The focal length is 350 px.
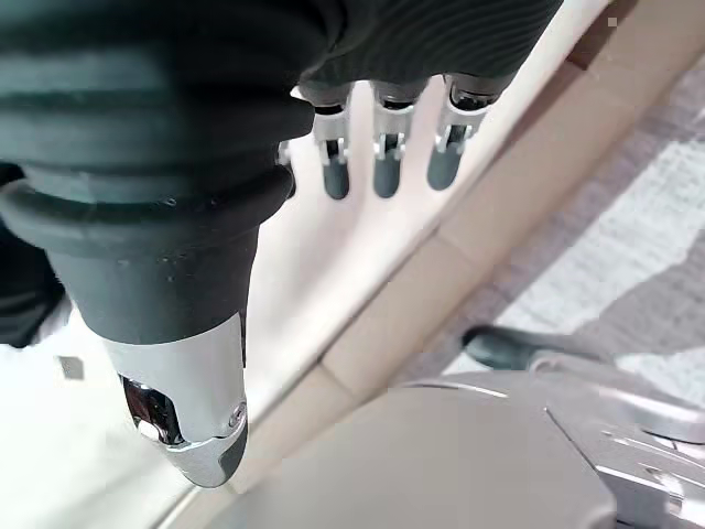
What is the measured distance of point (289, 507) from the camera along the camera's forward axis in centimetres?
10.8

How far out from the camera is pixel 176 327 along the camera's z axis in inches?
2.57

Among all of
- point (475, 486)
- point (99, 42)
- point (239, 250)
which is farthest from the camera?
point (475, 486)

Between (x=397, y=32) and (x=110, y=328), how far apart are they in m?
0.080

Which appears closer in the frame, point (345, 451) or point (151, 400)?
point (151, 400)

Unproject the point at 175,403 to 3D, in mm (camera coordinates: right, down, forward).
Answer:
(-35, 26, 75)

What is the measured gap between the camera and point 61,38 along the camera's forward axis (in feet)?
0.124

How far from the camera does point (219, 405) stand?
8.2cm

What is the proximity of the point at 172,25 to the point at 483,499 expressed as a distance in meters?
0.126

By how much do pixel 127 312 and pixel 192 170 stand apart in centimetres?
2.9

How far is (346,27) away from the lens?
0.200 feet

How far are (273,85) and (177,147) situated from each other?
0.018m

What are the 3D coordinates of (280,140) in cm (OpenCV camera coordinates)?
(-1.0, -2.5, 6.1)

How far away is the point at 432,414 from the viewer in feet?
0.382

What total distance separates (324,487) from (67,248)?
94 mm

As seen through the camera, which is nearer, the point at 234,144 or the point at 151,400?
the point at 234,144

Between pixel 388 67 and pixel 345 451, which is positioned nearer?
pixel 388 67

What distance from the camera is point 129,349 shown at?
67mm

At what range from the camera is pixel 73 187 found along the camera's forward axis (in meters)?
0.049

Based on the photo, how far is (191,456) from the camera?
0.085 meters

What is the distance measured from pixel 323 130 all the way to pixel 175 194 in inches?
4.13

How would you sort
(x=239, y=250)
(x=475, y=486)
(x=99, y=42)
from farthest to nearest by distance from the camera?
1. (x=475, y=486)
2. (x=239, y=250)
3. (x=99, y=42)

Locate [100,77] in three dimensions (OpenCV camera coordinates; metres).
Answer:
(-0.027, -0.023, 0.040)
